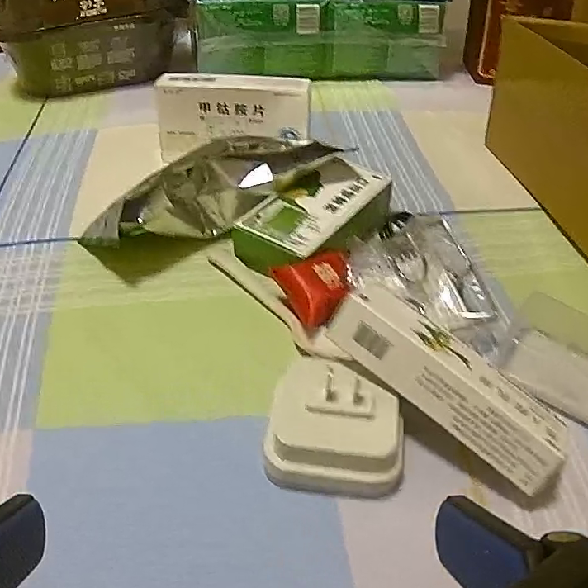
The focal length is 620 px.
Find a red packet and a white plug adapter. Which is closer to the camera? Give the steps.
Red packet: at (314, 286), depth ~ 34.1 cm
White plug adapter: at (334, 434), depth ~ 27.2 cm
Comparison: 27.2 < 34.1
Closer: white plug adapter
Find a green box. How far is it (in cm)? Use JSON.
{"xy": [308, 220], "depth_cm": 37.7}
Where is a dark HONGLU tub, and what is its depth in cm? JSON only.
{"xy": [89, 9], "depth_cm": 50.4}
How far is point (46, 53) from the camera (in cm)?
52.5
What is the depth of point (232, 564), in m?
0.256
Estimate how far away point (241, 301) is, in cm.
36.7
